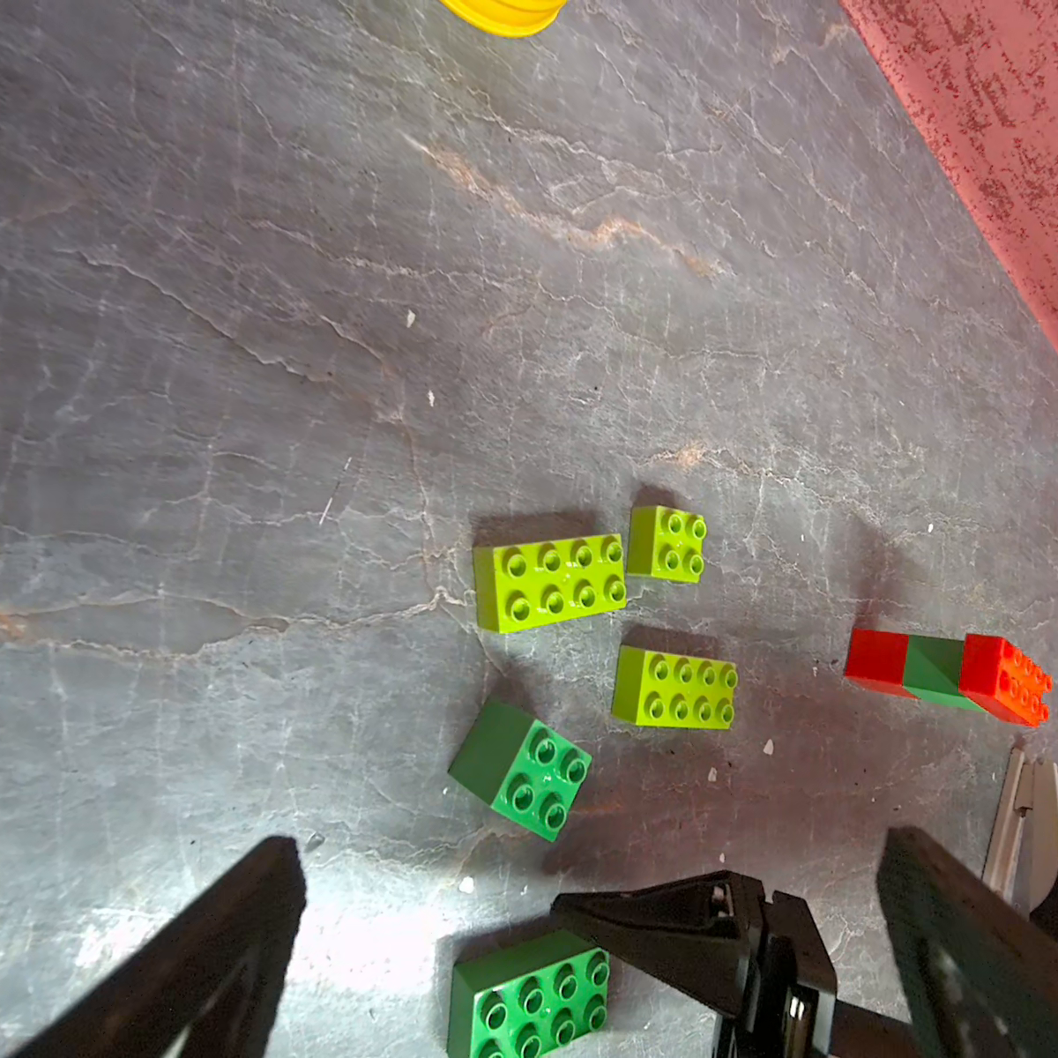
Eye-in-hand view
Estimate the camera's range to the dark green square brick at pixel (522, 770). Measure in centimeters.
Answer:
About 21.1 cm.
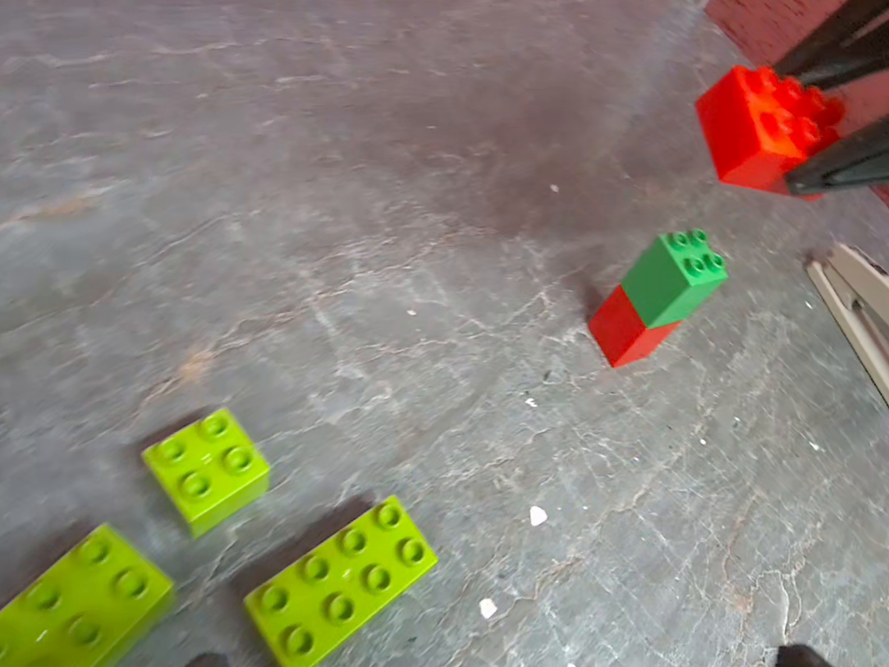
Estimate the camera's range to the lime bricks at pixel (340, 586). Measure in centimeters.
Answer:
About 20.2 cm.
